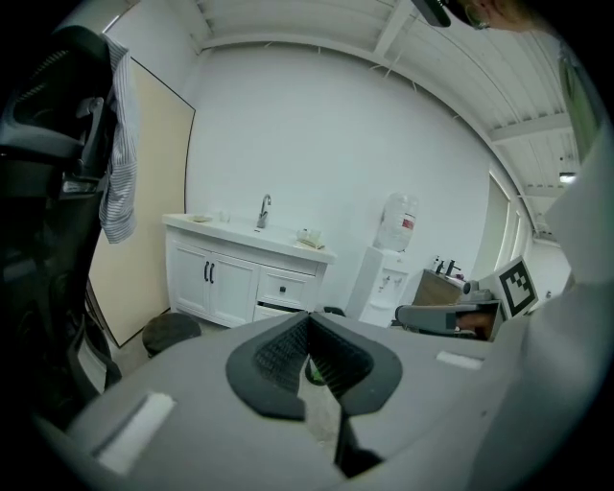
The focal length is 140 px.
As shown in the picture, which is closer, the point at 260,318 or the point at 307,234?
the point at 260,318

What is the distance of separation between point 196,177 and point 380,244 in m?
1.674

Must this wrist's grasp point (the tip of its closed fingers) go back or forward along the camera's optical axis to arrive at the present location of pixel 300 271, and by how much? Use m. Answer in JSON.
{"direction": "forward", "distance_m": 0.641}

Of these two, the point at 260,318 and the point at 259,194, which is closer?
the point at 260,318

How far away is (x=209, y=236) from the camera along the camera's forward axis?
27.09 inches

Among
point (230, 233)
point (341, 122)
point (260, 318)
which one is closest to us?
point (230, 233)

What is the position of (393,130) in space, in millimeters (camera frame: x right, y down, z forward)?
(814, -1057, 1018)

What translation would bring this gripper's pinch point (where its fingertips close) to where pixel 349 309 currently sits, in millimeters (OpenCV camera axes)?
(387, 541, 1113)

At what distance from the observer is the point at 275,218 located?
113.1cm

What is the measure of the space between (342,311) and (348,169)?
1.230m

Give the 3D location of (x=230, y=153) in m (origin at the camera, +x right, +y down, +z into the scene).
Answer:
(-0.626, -0.751, 1.006)

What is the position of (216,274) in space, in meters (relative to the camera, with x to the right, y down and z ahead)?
(-0.507, 0.173, 0.731)

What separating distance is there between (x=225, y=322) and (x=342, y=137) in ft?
5.334

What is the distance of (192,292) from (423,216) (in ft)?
6.550

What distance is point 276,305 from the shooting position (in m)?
0.787

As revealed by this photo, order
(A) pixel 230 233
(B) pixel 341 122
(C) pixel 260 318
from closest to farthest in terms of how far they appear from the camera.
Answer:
(A) pixel 230 233, (C) pixel 260 318, (B) pixel 341 122

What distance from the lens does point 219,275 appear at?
733 millimetres

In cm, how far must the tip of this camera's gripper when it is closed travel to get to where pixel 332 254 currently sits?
60.2

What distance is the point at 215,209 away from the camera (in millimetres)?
1088

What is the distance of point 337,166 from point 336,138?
247 mm

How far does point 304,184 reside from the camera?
3.576ft

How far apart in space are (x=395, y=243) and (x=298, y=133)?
3.802ft

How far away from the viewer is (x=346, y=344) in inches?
2.44

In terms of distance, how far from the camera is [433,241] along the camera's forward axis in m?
1.233

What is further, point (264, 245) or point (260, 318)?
point (260, 318)

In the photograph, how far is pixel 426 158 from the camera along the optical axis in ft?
3.522

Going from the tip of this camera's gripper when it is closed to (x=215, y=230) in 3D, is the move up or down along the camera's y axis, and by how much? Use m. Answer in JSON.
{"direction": "up", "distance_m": 0.121}
